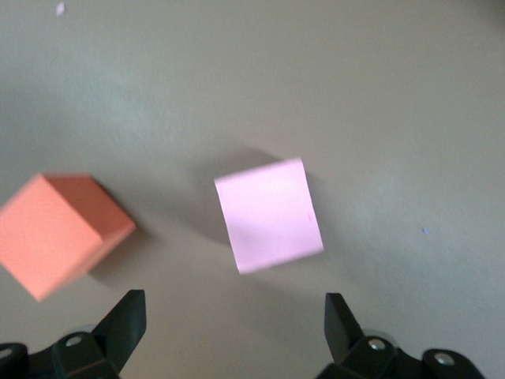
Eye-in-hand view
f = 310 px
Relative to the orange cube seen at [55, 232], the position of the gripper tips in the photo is lower.
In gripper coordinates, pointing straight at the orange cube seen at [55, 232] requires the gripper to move up.
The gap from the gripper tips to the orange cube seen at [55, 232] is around 13.4 cm.
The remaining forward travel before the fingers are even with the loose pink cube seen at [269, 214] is 4.4 cm.
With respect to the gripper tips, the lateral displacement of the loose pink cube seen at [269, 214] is 2.0 cm to the right.
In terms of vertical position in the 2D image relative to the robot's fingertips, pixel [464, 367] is further down.
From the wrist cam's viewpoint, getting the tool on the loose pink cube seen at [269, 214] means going up.
